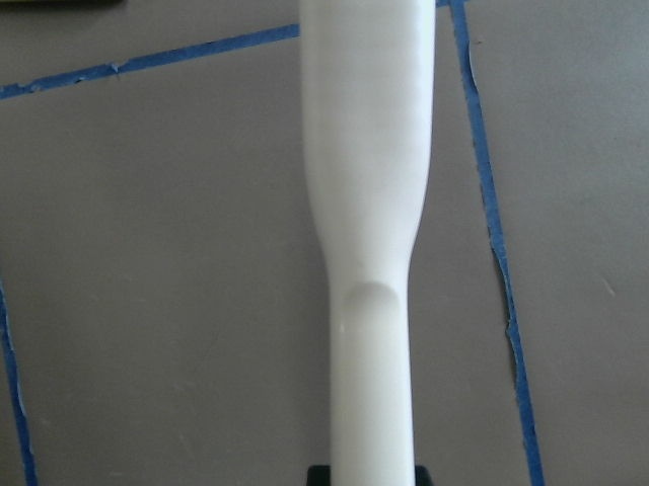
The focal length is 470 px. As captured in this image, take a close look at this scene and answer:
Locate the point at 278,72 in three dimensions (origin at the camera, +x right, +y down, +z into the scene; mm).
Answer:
(-37, -132, 365)

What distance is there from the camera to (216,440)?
37.4 centimetres

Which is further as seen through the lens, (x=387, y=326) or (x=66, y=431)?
(x=66, y=431)

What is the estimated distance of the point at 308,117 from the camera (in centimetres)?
13.3

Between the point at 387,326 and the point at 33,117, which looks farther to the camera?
the point at 33,117

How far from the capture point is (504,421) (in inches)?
14.24

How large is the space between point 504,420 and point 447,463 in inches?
2.17

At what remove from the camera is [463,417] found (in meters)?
0.363

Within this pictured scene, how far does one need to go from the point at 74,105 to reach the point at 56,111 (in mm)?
16

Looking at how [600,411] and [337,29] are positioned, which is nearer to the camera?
[337,29]

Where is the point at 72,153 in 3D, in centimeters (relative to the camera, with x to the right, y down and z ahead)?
(-20.3, -7.1, 37.5)

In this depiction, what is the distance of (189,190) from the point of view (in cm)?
37.1

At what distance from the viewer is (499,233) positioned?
0.359 m

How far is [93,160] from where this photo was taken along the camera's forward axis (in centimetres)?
37.4

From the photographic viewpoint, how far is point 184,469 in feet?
1.232

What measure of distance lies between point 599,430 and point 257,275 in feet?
0.951

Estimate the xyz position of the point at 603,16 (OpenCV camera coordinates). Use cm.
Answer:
(21.0, -17.0, 35.2)

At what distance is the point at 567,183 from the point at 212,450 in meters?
0.346

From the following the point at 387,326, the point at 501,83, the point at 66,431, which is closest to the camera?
the point at 387,326

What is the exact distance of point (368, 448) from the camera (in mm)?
116

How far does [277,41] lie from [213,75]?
5.7 centimetres

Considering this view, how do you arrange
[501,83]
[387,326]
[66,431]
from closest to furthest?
[387,326]
[501,83]
[66,431]

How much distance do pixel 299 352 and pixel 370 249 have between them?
0.859 feet
